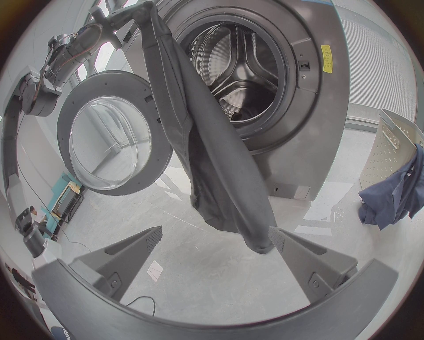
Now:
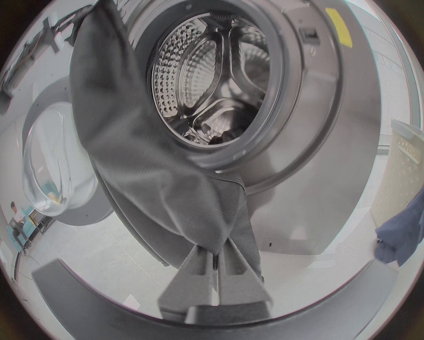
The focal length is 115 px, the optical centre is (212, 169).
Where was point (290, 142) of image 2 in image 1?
[286, 123]
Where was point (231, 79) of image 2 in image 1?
[245, 63]
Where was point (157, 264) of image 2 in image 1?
[194, 213]
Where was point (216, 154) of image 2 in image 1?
[242, 129]
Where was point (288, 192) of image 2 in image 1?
[286, 151]
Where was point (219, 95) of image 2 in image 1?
[235, 76]
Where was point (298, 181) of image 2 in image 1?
[291, 144]
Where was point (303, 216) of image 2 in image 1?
[296, 167]
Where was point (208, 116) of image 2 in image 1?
[226, 93]
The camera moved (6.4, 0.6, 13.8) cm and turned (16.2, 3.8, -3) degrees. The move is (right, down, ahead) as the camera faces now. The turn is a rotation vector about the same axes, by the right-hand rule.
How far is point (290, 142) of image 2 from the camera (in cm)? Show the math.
In image 1: (286, 123)
Lens distortion: too large to triangulate
Estimated depth ≈ 13.0 cm
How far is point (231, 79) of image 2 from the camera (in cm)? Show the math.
In image 1: (245, 63)
Lens distortion: too large to triangulate
Estimated depth ≈ 33.7 cm
